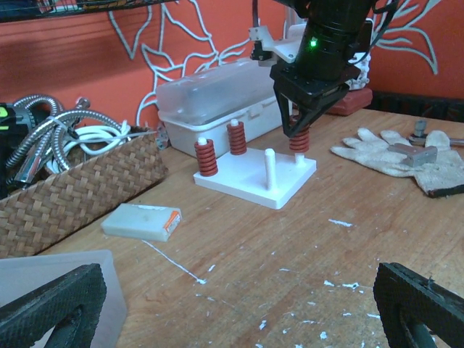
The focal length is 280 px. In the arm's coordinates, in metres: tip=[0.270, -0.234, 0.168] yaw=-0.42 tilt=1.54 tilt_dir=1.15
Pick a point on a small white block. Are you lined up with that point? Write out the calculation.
Small white block: pixel (141, 221)
Spot straight below the gripper: below the image
Error right in the image ~ -0.145 m
Error up in the image ~ 0.227 m
Image right, in the arm's axes = (cos(yaw), sin(yaw)) = (cos(-0.42), sin(-0.42)) = (0.913, -0.408)
Image up, in the arm's axes = (-sin(yaw), cos(yaw)) = (0.408, 0.913)
Move = error right * image right + error up * image up = -0.145 * (0.913, -0.408) + 0.227 * (0.408, 0.913) = (-0.040, 0.266) m
Goal = tip + move = (0.270, -0.234) + (-0.040, 0.266) = (0.230, 0.032) m
Length of the move = sqrt((-0.040)**2 + 0.266**2) = 0.269 m
Lined up (within 0.02 m)? 0.269 >= 0.02, so no
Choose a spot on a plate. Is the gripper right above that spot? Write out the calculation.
Plate: pixel (254, 185)
Spot straight below the gripper: below the image
Error right in the image ~ 0.003 m
Error up in the image ~ 0.287 m
Image right, in the arm's axes = (cos(yaw), sin(yaw)) = (cos(-0.42), sin(-0.42)) = (0.913, -0.408)
Image up, in the arm's axes = (-sin(yaw), cos(yaw)) = (0.408, 0.913)
Move = error right * image right + error up * image up = 0.003 * (0.913, -0.408) + 0.287 * (0.408, 0.913) = (0.120, 0.261) m
Goal = tip + move = (0.270, -0.234) + (0.120, 0.261) = (0.390, 0.027) m
Length of the move = sqrt(0.120**2 + 0.261**2) = 0.287 m
Lined up (within 0.02 m)? 0.287 >= 0.02, so no
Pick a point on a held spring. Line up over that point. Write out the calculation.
Held spring: pixel (298, 140)
Spot straight below the gripper: below the image
Error right in the image ~ 0.074 m
Error up in the image ~ 0.317 m
Image right, in the arm's axes = (cos(yaw), sin(yaw)) = (cos(-0.42), sin(-0.42)) = (0.913, -0.408)
Image up, in the arm's axes = (-sin(yaw), cos(yaw)) = (0.408, 0.913)
Move = error right * image right + error up * image up = 0.074 * (0.913, -0.408) + 0.317 * (0.408, 0.913) = (0.197, 0.259) m
Goal = tip + move = (0.270, -0.234) + (0.197, 0.259) = (0.467, 0.025) m
Length of the move = sqrt(0.197**2 + 0.259**2) = 0.325 m
Lined up to begin with (within 0.02 m)? 0.325 >= 0.02, so no
